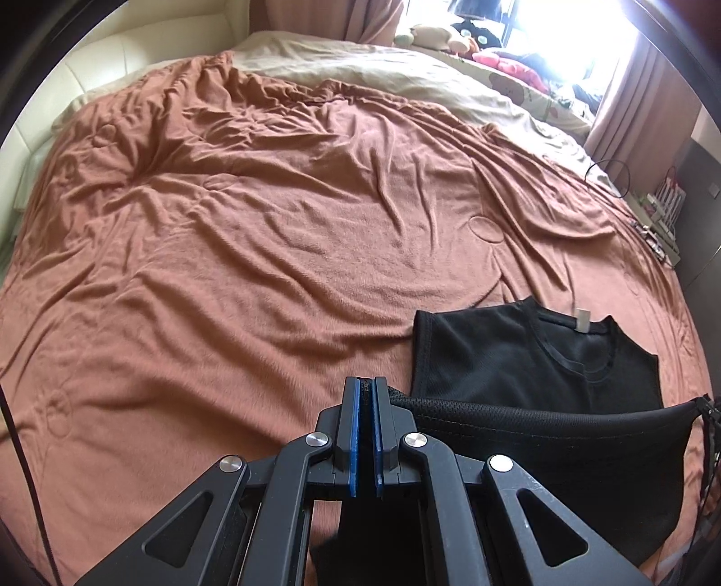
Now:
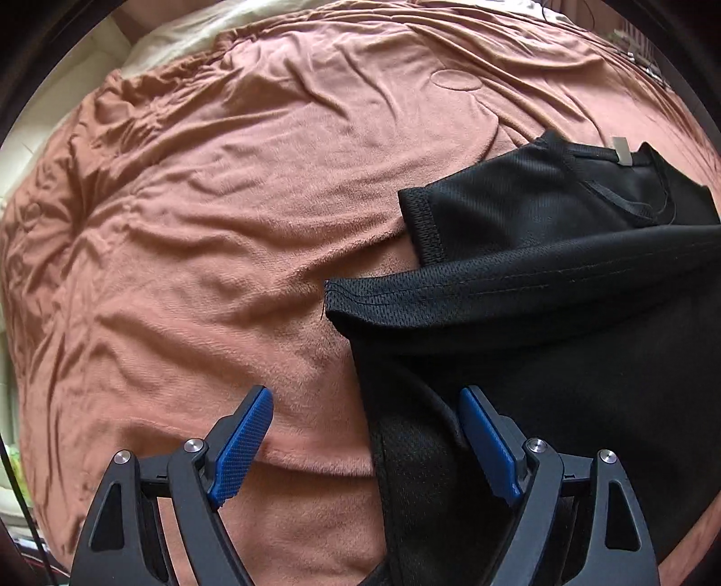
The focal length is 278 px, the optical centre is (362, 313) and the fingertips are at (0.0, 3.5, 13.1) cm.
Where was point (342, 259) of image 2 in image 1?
[369, 339]
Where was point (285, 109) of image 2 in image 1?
[358, 197]
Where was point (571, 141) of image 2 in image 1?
[544, 307]
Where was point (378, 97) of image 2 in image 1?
[426, 223]
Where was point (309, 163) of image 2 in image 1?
[363, 258]
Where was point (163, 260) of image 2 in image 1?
[228, 269]
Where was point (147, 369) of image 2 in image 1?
[188, 344]
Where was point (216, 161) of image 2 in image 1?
[293, 212]
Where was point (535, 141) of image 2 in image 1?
[517, 302]
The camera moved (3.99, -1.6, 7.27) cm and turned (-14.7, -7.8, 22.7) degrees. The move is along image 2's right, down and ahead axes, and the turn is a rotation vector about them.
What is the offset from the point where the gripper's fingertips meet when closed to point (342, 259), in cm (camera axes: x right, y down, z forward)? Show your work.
In image 1: (369, 339)
Lens distortion: small
With the camera's turn undone = (369, 339) rotated by (14.7, 7.8, -22.7) degrees = (402, 256)
Shift in x = 402 - 342 = 60 px
Pixels from centre = 402 - 362 = 40 px
Depth = (focal length * move right - pixels from centre * move ahead) / shift = (278 * 3.99 - 40 * 7.27) / 60 = (1109.22 - 290.8) / 60 = 818.42 / 60 = 13.6 cm
Right of the camera = (x - centre x) * depth / focal length = (342 - 362) * 13.6 / 278 = -1.0 cm
Down from the camera = (y - centre y) * depth / focal length = (259 - 313) * 13.6 / 278 = -2.6 cm
From the fingertips = (right, down, depth) - fingertips = (-1.0, -2.6, 13.6) - (0.0, 3.5, 13.1) = (-1.0, -6.1, 0.5) cm
Between the fingers? no
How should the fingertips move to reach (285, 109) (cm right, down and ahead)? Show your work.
In image 1: (358, 197)
Lens distortion: too large to triangulate
Depth ~ 21.5 cm
Right of the camera ~ -7.6 cm
Down from the camera ~ -20.4 cm
From the fingertips = (right, down, depth) - fingertips = (-7.6, -20.4, 21.5) - (0.0, 3.5, 13.1) = (-7.6, -23.9, 8.4) cm
Between the fingers? no
